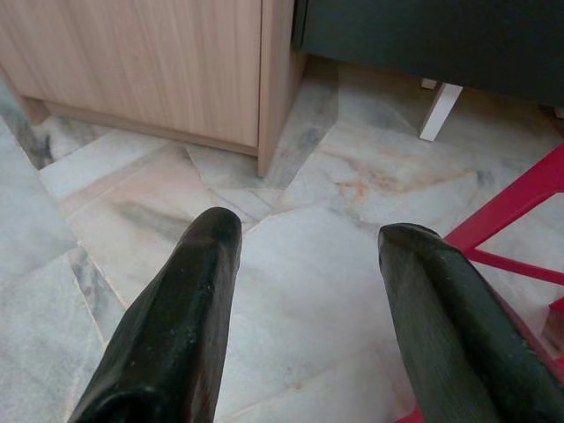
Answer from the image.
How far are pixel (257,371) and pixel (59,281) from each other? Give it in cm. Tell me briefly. The Euclidean distance from pixel (257,371) to pixel (59,281) measures 38.9 centimetres.
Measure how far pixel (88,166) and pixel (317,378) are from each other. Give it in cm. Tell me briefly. Measured in 3D, the distance from pixel (88,166) to pixel (317,378) is 65.7 centimetres.
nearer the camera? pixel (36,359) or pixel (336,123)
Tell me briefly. Looking at pixel (36,359) and pixel (336,123), the camera sits closer to pixel (36,359).
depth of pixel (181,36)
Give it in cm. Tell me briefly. From the lens, pixel (181,36) is about 57.7 centimetres away.
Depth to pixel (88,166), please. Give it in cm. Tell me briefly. From the viewpoint of this photo, pixel (88,166) is 80.0 centimetres away.
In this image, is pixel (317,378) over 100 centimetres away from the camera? No
